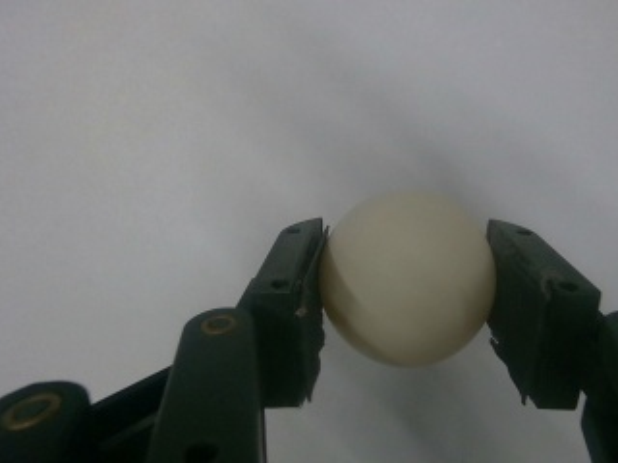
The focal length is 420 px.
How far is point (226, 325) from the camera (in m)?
0.07
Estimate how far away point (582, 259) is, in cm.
16.2
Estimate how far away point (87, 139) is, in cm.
16.2
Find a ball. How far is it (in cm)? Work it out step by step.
Position in the image: (406, 276)
Opposite edges: (407, 193), (407, 365)
Span in pixels = 365 - 193 = 172 px
Real span ≈ 3.7 cm
Depth = focal length × real span / span in pixels = 420 × 3.7 / 172 = 9.0 cm
